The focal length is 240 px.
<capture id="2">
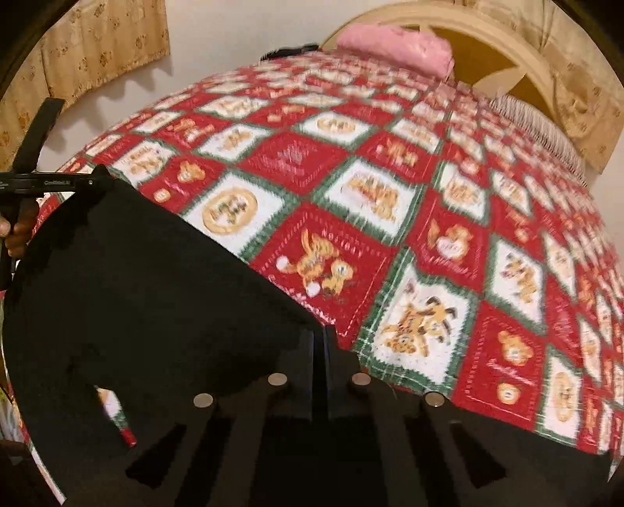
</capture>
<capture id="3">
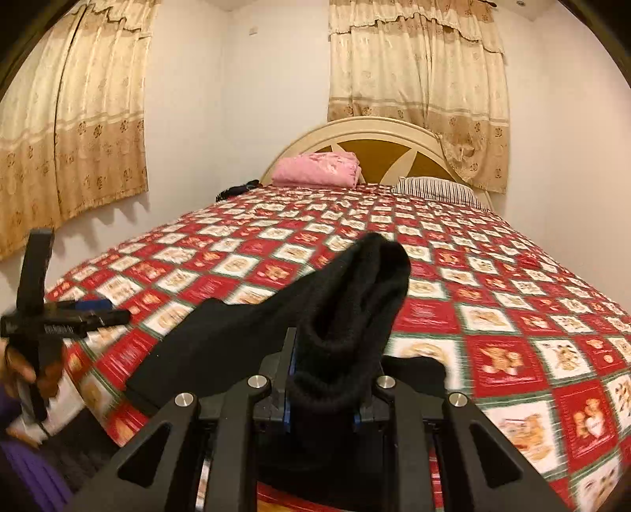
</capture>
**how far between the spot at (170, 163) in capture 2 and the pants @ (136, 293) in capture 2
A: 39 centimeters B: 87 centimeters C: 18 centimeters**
C

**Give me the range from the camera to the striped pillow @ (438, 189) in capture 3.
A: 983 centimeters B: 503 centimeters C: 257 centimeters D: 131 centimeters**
D

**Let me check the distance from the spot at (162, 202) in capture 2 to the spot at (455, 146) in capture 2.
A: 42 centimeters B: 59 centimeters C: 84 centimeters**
A

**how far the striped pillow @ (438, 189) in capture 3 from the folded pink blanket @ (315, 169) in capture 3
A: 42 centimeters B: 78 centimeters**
B

